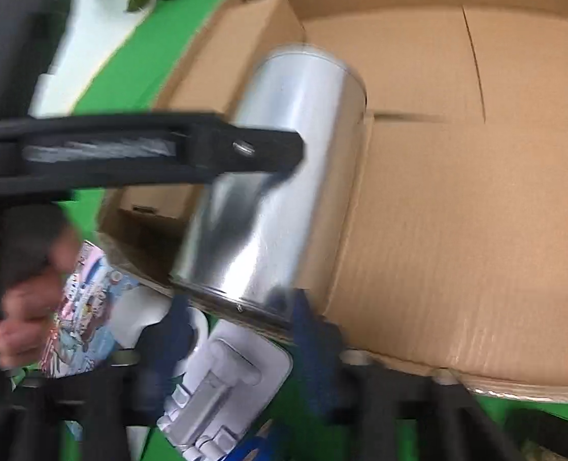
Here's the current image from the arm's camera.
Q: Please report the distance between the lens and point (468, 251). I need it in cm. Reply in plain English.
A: The camera is separated from point (468, 251) by 19.8 centimetres.
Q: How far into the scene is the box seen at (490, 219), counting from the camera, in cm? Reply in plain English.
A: In this image, the depth of the box seen at (490, 219) is roughly 20.0 centimetres.
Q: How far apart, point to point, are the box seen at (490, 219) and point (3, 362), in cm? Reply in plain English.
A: As the crow flies, the box seen at (490, 219) to point (3, 362) is 31.3 centimetres.
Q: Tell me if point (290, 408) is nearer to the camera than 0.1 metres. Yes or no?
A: no
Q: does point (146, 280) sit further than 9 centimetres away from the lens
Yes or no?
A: yes
